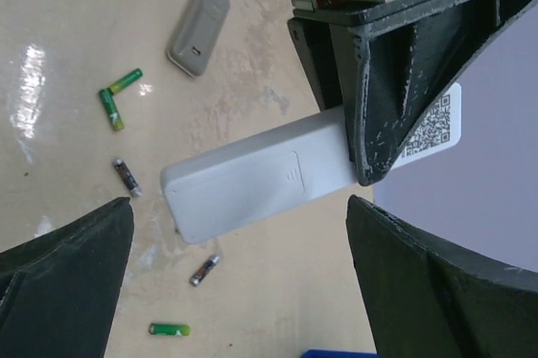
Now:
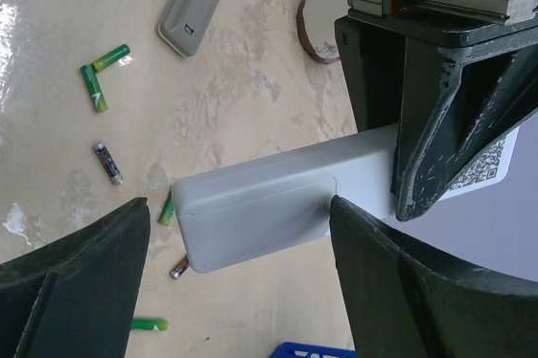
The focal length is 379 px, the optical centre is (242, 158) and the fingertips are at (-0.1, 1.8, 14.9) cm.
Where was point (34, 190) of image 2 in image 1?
[60, 204]
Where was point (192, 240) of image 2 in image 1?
[178, 214]
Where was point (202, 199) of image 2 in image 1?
[183, 177]
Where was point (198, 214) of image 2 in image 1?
[181, 191]
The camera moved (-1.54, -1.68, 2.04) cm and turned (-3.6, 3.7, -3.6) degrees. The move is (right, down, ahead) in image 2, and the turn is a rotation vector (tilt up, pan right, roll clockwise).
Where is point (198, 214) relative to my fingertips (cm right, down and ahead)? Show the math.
In image 1: (181, 191)
Lens distortion: small
Without the rotation = (181, 191) rotated by (3.6, -3.7, 3.6) degrees = (155, 163)
Parallax in y = 163 − 214 = -51 px
Pixels from centre = 163 − 158 = 5 px
Depth = (focal length × move down − pixels from centre × move ahead) ÷ parallax = (379 × (-1.68) − 5 × 2.04) ÷ (-51) = (-636.72 − 10.2) ÷ (-51) = -646.92 ÷ (-51) = 12.7 cm
Right of the camera = (x − centre x) × depth ÷ focal length = (198 − 242) × 12.7 ÷ 379 = -1.5 cm
Down from the camera = (y − centre y) × depth ÷ focal length = (214 − 158) × 12.7 ÷ 379 = 1.9 cm
From the fingertips = (right, down, depth) − fingertips = (-1.5, 1.9, 12.7) − (-0.1, 1.8, 14.9) = (-1.4, 0.1, -2.2) cm
Between the fingers? maybe
